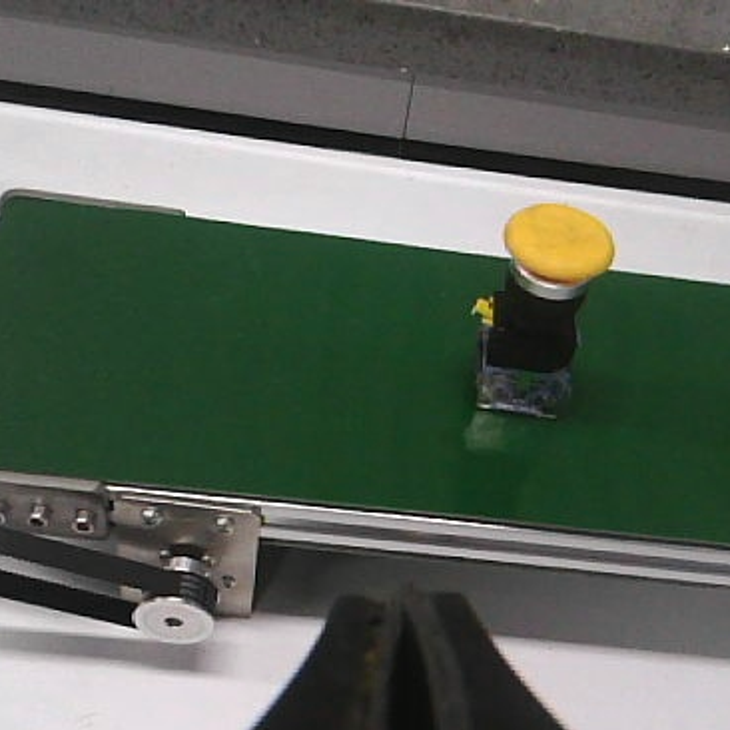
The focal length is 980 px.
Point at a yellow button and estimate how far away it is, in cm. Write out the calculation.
Position in the image: (553, 240)
Edges: (505, 244), (613, 244)
Size in the image = 613 - 505 = 108 px
Actual size ≈ 3.6 cm
Distance = focal length * actual size / size in the image = 980 * 3.6 / 108 = 32.7 cm
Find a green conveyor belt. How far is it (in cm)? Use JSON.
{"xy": [138, 348], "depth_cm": 37.2}
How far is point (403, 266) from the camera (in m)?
0.424
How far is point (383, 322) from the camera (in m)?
0.398
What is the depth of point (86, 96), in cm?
59.4
